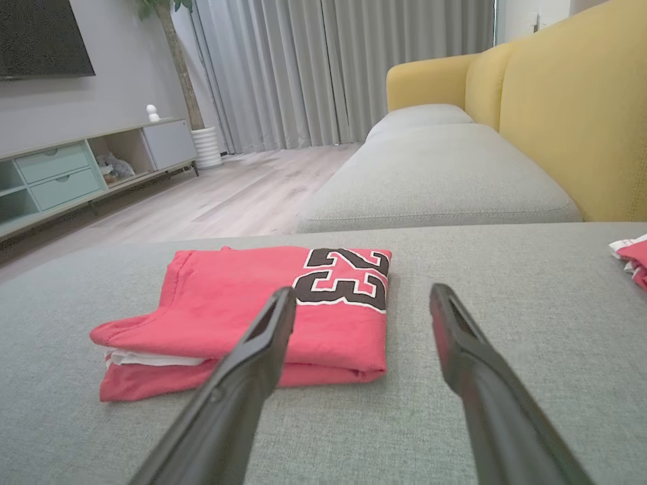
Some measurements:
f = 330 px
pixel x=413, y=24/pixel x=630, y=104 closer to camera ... pixel x=630, y=104
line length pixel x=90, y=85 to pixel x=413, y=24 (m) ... 2.7
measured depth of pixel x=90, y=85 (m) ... 2.6
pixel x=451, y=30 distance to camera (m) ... 3.0
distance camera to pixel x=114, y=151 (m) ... 2.7
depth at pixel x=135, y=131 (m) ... 2.6
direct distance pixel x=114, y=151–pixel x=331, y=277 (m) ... 3.0
